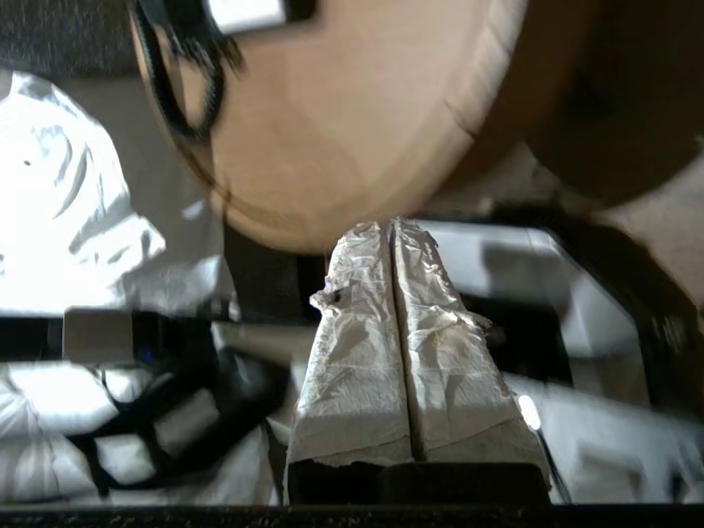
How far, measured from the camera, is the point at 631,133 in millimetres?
738

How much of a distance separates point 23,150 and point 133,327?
0.32 m

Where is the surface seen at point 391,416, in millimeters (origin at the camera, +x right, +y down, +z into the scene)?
(6, 24, 74)

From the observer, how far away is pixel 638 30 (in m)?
0.69

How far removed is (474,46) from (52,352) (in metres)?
0.58

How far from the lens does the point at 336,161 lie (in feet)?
1.15

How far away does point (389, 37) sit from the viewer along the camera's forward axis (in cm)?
29.8

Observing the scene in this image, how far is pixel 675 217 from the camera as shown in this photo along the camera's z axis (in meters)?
0.74

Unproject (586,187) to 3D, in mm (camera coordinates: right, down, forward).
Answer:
(396, -130, 802)

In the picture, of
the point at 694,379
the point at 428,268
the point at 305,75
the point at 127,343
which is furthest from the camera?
the point at 694,379

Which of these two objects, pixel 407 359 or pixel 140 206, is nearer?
pixel 407 359

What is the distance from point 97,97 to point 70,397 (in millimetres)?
639

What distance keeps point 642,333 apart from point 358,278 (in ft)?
2.02

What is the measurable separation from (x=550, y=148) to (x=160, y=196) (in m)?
0.69

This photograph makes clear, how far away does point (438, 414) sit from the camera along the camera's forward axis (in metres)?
0.07

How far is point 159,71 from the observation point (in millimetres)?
466

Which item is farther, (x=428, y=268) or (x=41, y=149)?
(x=41, y=149)

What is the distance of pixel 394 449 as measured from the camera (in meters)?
0.07

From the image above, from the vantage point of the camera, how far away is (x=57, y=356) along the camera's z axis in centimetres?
56.9

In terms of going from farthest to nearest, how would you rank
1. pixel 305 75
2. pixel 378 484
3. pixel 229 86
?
1. pixel 229 86
2. pixel 305 75
3. pixel 378 484

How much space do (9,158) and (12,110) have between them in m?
0.07

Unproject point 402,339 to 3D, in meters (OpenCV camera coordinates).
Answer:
(0.009, 0.014, 0.090)

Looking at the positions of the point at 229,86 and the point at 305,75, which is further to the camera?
the point at 229,86
